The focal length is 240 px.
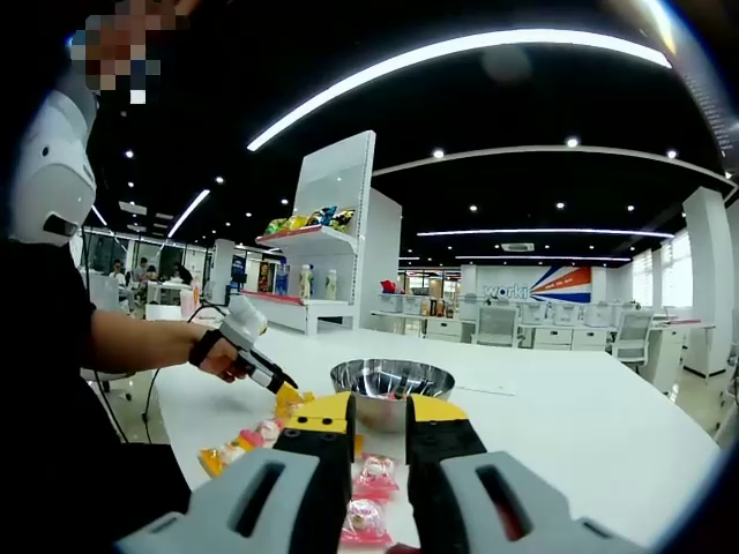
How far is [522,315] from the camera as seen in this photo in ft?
6.828

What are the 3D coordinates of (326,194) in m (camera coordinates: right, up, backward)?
(-0.381, 0.592, -1.620)

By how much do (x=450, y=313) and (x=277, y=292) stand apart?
1.964m

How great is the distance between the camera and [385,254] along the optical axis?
3652mm

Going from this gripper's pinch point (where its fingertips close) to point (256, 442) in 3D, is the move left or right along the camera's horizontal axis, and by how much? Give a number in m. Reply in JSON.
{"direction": "left", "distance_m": 0.174}

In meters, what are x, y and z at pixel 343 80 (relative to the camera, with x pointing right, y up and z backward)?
(-0.293, 1.581, -1.450)

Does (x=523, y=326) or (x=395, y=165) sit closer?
(x=523, y=326)

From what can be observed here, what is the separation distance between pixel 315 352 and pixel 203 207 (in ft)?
19.206

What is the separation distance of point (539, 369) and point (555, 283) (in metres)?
5.851

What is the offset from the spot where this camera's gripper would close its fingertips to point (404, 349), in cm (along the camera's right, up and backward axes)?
(8.9, -23.6, -84.2)

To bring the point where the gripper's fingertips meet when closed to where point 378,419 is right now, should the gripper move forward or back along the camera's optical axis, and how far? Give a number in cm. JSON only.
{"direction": "forward", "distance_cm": 16.2}

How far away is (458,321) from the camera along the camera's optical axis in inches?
95.42

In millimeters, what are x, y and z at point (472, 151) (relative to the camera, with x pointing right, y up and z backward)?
(1134, 1552, -2544)

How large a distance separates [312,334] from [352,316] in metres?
0.318

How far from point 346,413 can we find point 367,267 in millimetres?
3191

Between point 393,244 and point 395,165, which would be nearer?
point 395,165

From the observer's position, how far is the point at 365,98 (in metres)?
2.074

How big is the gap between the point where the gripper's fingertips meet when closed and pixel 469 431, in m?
0.060

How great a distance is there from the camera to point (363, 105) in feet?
7.142

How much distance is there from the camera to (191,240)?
582.1 cm

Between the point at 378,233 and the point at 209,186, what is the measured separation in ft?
11.230

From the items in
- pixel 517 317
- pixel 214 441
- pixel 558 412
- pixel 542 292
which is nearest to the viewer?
pixel 214 441

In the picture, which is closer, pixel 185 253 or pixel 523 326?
pixel 523 326

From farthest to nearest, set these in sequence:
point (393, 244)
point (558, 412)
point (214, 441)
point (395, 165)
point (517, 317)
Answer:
1. point (393, 244)
2. point (395, 165)
3. point (517, 317)
4. point (558, 412)
5. point (214, 441)

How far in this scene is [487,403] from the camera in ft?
1.417

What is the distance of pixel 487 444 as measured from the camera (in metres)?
0.277

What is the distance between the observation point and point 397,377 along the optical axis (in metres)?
0.420
